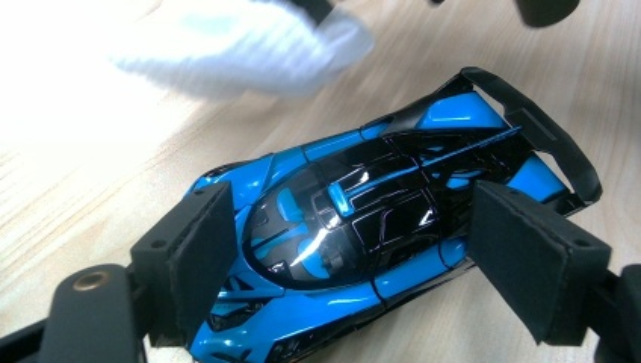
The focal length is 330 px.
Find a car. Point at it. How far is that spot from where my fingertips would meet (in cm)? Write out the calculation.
Where the fingertips would meet: at (348, 203), depth: about 11.4 cm
Car: at (353, 201), depth: about 9.9 cm
Forward = object depth - fingertip depth = 9.9 - 11.4 = -1.5 cm
Right of the fingertips: about 0.0 cm
Down from the fingertips: about -0.1 cm
Distance = sqrt(forward^2 + right^2 + down^2) = sqrt((-1.5)^2 + 0.0^2 + (-0.1)^2) = 1.5 cm
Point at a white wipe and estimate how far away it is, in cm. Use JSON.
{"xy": [216, 49], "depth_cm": 10.5}
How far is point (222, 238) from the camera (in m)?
0.08
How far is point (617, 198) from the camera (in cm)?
14.4
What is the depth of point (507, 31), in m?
0.21
